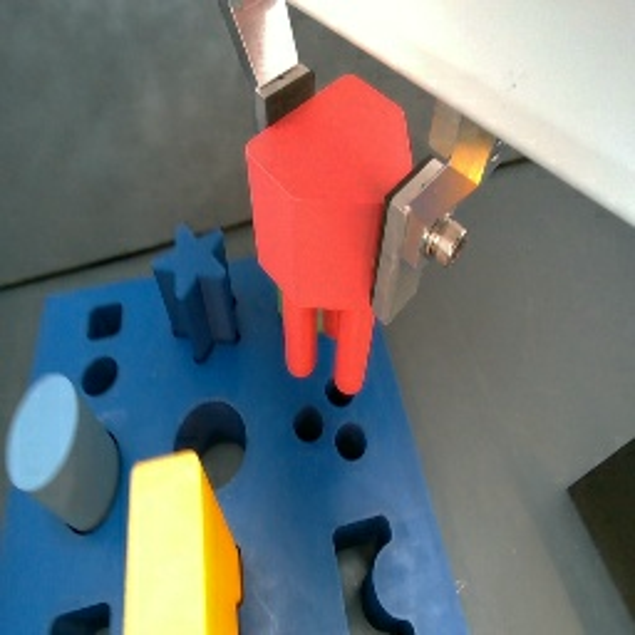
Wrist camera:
The depth at the point at column 301, row 35 is 35.4 cm.
The point at column 68, row 239 has a depth from the camera of 33.9 cm.
In this image, the depth of the point at column 236, row 410 is roughly 23.9 cm.
